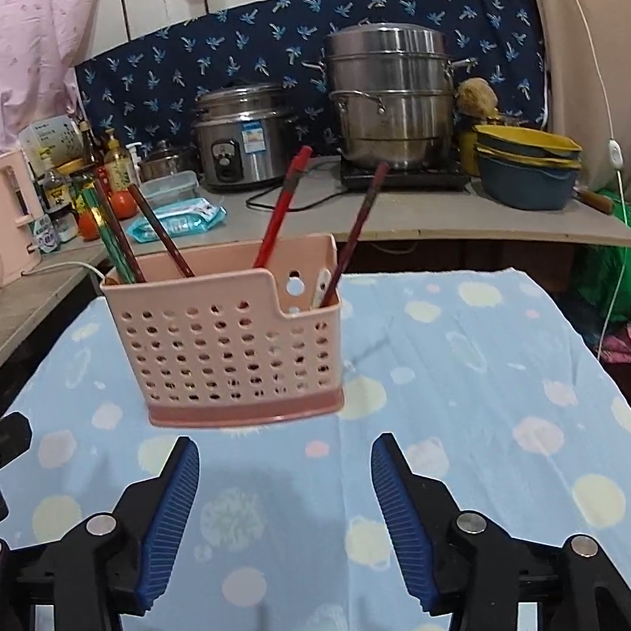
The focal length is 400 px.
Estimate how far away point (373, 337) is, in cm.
43.7
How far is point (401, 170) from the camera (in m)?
0.767
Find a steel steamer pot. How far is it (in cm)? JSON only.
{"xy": [392, 75], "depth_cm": 64.0}
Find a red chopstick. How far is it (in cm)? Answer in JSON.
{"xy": [298, 165], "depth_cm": 29.0}
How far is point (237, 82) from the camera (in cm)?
99.5
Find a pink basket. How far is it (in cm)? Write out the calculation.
Location: (222, 347)
Endpoints: (124, 345), (339, 324)
Size in pixels = √((339 − 124)² + (345 − 324)²) = 216 px
Physical size ≈ 17.8 cm
Depth = focal length × physical size ÷ size in pixels = 400 × 17.8 ÷ 216 = 33.0 cm
